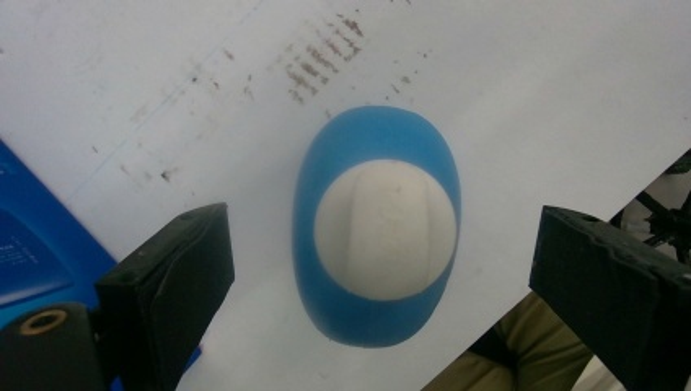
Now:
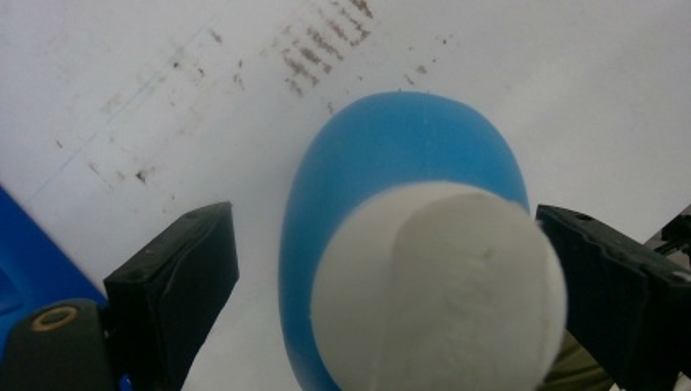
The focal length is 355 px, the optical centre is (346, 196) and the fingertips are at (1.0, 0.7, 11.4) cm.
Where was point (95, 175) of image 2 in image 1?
[125, 175]
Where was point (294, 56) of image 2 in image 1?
[296, 70]
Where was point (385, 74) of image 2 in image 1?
[374, 84]
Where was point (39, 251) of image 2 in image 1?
[80, 241]
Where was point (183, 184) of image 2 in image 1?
[201, 182]
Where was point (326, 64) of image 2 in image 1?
[324, 76]
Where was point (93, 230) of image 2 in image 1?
[124, 223]
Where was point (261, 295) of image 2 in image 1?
[276, 266]
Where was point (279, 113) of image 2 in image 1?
[284, 119]
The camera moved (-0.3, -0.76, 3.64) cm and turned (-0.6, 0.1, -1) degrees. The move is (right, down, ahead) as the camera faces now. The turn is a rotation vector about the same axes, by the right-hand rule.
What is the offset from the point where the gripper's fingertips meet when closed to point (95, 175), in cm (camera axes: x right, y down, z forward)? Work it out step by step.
Same point in image 1: (125, 175)
Lens distortion: small
Corrected for the turn = (125, 175) rotated by (0.6, -0.1, 1) degrees = (124, 167)
Shift in x = 124 − 95 = 29 px
Pixels from centre = 124 − 346 = -222 px
Depth = (focal length × move right − pixels from centre × move ahead) / shift = (355 × (-0.3) − (-222) × 3.64) / 29 = (-106.5 − (-808.08)) / 29 = 701.58 / 29 = 24.2 cm
Right of the camera ≈ -17.3 cm
Down from the camera ≈ -1.4 cm
From the fingertips = (right, down, depth) − fingertips = (-17.3, -1.4, 24.2) − (1.0, 0.7, 11.4) = (-18.3, -2.1, 12.8) cm
Between the fingers? no
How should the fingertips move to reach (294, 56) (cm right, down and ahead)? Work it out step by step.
Same point in image 1: (296, 70)
Lens distortion: small
Corrected for the turn = (296, 70) rotated by (0.6, -0.1, 1) degrees = (297, 65)
Shift in y = 65 − 56 = 9 px, too small to triangulate
Depth ≈ 22.7 cm
Right of the camera = (x − centre x) × depth / focal length = (294 − 346) × 22.7 / 355 = -3.3 cm
Down from the camera = (y − centre y) × depth / focal length = (56 − 196) × 22.7 / 355 = -9.0 cm
From the fingertips = (right, down, depth) − fingertips = (-3.3, -9.0, 22.7) − (1.0, 0.7, 11.4) = (-4.3, -9.7, 11.3) cm
Between the fingers? no
